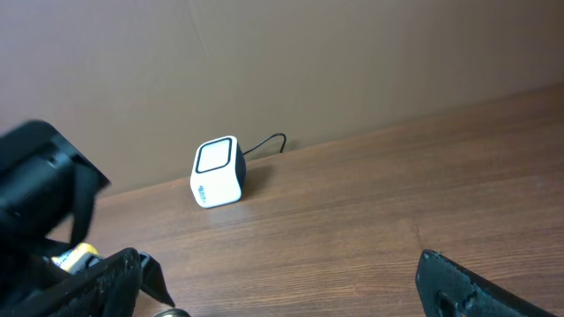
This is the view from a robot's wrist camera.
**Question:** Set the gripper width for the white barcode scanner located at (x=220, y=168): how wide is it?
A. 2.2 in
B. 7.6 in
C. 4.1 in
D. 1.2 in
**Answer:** C. 4.1 in

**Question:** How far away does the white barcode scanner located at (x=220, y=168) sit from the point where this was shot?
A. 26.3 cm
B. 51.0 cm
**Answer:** B. 51.0 cm

